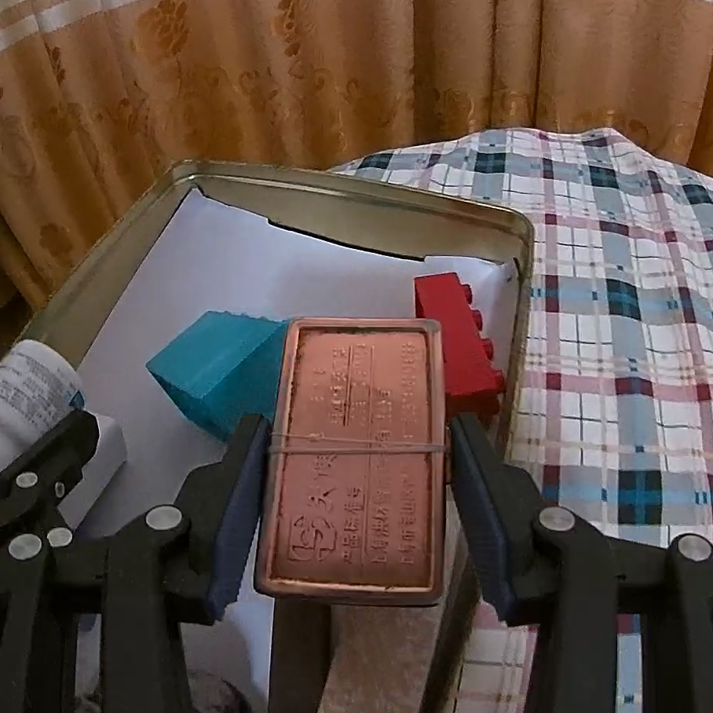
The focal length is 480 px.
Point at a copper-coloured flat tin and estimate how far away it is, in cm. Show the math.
Location: (359, 451)
Edge pixels: (269, 458), (444, 463)
Size in pixels = sqrt((444 - 269)^2 + (463 - 458)^2) = 175 px
True size ≈ 4.1 cm
Depth = focal length * true size / size in pixels = 480 * 4.1 / 175 = 11.2 cm
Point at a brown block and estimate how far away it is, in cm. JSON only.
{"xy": [382, 679], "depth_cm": 9.5}
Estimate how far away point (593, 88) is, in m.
0.423
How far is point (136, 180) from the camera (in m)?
0.702
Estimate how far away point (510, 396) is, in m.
0.155
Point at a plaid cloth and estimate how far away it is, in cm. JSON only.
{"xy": [704, 389], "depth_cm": 18.8}
